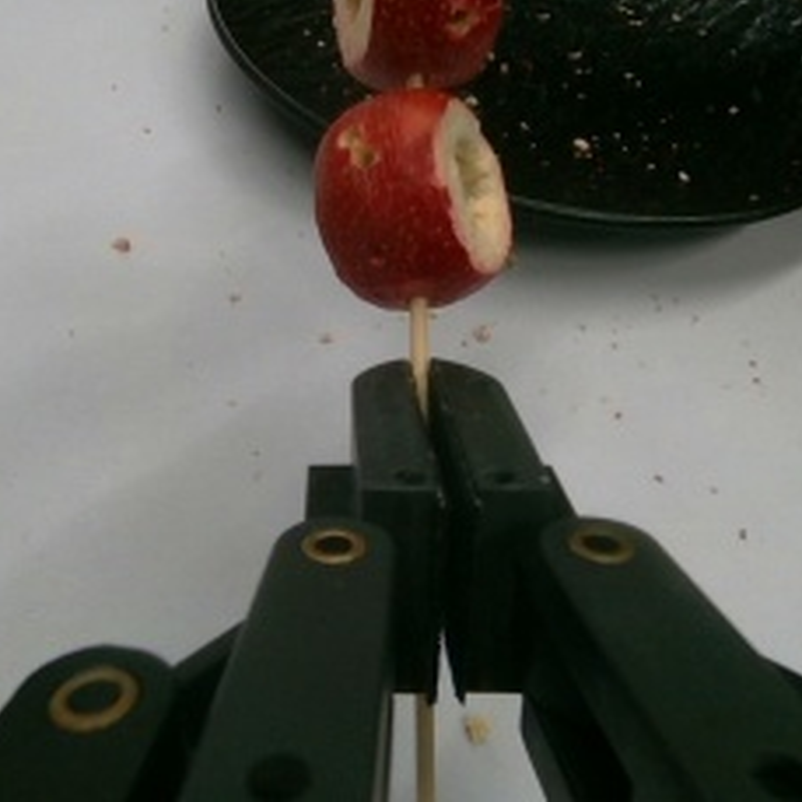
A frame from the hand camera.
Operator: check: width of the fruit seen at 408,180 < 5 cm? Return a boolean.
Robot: true
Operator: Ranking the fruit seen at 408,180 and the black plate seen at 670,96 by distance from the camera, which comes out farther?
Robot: black plate
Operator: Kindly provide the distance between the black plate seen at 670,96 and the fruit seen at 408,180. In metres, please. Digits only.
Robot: 0.188
